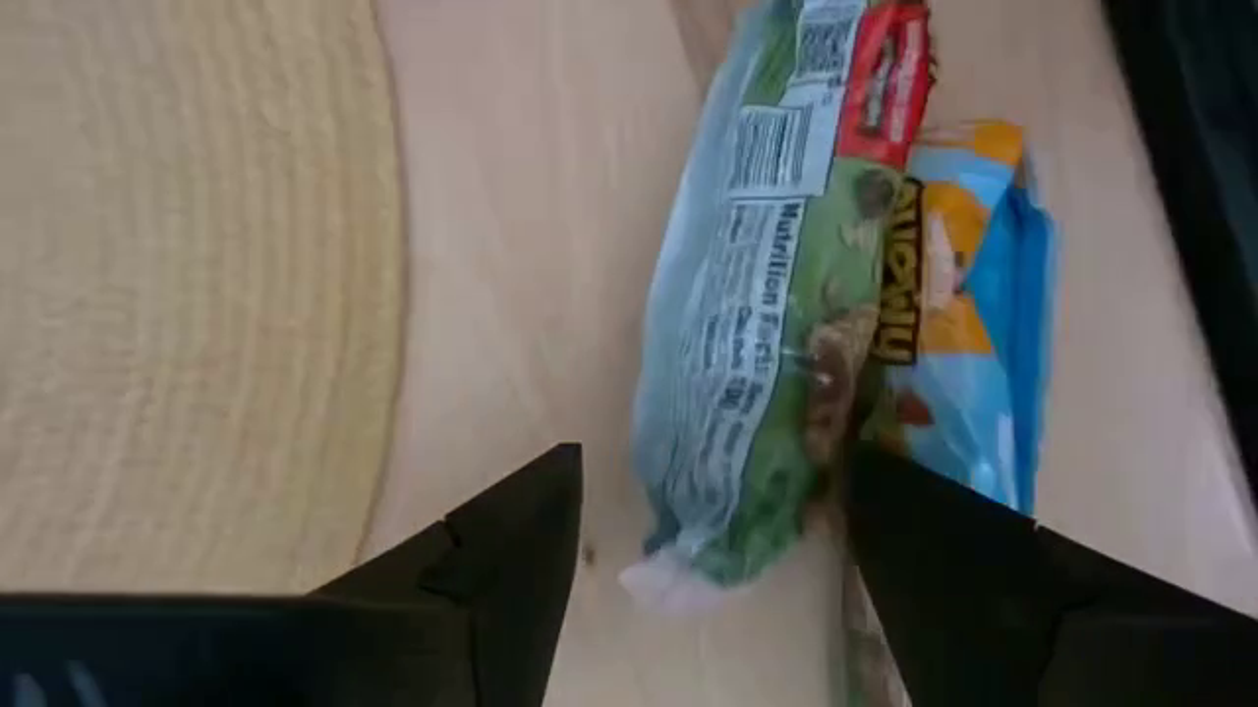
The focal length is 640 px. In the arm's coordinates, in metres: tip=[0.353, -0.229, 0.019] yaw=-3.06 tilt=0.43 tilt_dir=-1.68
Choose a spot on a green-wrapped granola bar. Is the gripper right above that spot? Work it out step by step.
Green-wrapped granola bar: pixel (757, 336)
Spot straight below the gripper: (691, 469)
Error right in the picture ≈ 0.011 m
Error up in the picture ≈ 0.022 m
Picture right, in the arm's axes = (cos(yaw), sin(yaw)) = (cos(-3.06), sin(-3.06)) = (-0.997, -0.082)
Picture up, in the arm's axes = (-sin(yaw), cos(yaw)) = (0.082, -0.997)
Move = error right × picture right + error up × picture up = 0.011 × (-0.997, -0.082) + 0.022 × (0.082, -0.997) = (-0.009, -0.023) m
New position = tip + move = (0.353, -0.229) + (-0.009, -0.023) = (0.344, -0.252) m
Distance to move = √((-0.009)² + (-0.023)²) = 0.025 m
Lined up (within 0.02 m)? 0.025 ≥ 0.02, so no
